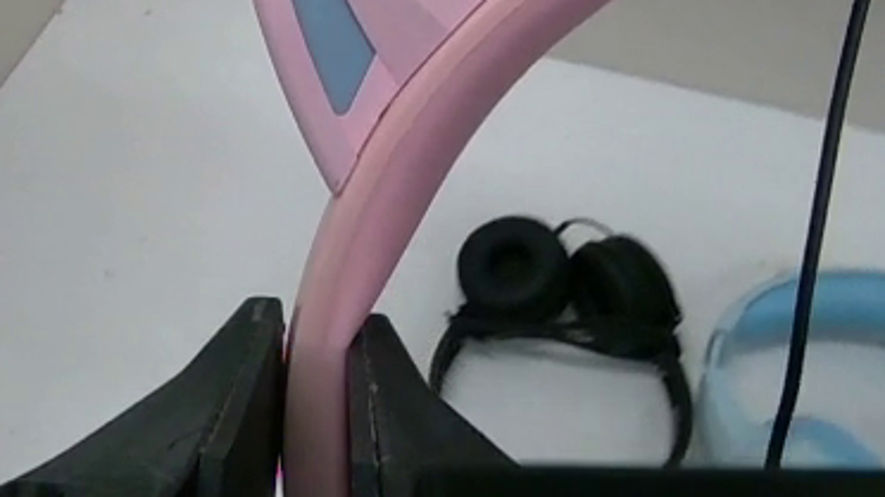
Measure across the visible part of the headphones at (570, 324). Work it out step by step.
Physical size ~ 13.1 cm
Edges: (462, 291), (680, 359)
Apparent size = sqrt((680 - 462)**2 + (359 - 291)**2) = 228 px
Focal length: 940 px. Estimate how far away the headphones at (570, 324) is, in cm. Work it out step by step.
Depth = focal length * physical size / apparent size = 940 * 13.1 / 228 = 54.0 cm
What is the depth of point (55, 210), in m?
0.633
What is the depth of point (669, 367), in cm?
53.6
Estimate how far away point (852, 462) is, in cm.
42.9
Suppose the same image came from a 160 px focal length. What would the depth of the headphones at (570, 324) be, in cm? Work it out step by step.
Depth = focal length * physical size / apparent size = 160 * 13.1 / 228 = 9.2 cm
